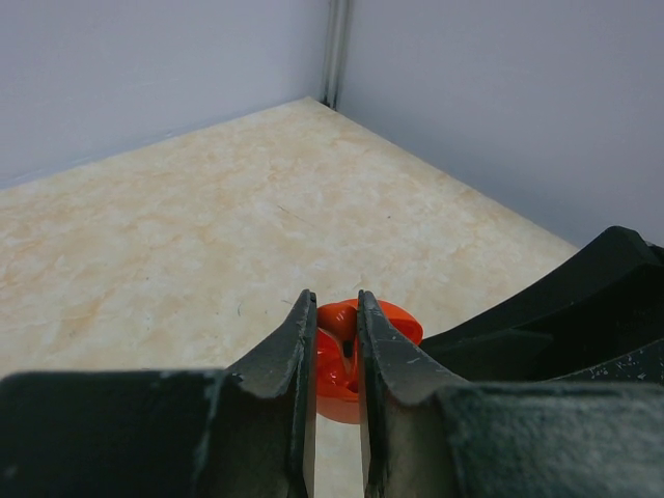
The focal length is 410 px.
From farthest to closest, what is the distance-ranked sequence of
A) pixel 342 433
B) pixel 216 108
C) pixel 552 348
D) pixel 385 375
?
pixel 216 108, pixel 342 433, pixel 552 348, pixel 385 375

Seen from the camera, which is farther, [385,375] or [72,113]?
[72,113]

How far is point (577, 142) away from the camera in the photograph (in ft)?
1.827

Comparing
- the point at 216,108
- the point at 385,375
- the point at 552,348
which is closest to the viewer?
the point at 385,375

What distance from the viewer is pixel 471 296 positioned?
476mm

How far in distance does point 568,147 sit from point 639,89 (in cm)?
10.5

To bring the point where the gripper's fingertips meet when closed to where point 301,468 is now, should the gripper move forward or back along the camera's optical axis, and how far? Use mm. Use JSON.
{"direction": "back", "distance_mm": 79}

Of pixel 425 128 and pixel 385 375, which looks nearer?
pixel 385 375

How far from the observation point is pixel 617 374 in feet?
0.426

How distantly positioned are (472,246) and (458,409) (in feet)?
1.761

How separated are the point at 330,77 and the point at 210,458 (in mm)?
851

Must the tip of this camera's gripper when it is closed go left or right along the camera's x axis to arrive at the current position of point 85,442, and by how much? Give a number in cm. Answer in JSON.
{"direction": "left", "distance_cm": 2.0}

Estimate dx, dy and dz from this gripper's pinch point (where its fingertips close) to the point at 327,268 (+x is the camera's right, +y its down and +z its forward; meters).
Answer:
(-0.013, 0.003, 0.329)

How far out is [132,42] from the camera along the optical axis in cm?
52.7

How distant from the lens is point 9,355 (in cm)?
35.3

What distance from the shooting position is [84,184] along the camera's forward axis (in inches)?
20.89

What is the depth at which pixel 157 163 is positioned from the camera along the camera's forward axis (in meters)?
0.585

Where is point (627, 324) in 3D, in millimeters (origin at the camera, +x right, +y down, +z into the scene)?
(109, 28, 151)

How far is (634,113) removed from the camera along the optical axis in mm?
498

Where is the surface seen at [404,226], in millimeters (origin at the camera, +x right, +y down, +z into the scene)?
(91, -31, 552)

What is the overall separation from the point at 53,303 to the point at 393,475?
0.444m

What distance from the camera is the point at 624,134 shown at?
0.515 meters

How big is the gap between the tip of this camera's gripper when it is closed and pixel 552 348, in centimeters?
9.4

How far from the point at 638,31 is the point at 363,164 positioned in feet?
1.237

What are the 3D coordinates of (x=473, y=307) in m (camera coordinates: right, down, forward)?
(0.156, 0.066, 0.464)

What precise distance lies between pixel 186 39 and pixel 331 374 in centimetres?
58.9

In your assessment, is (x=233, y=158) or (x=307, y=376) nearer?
(x=307, y=376)
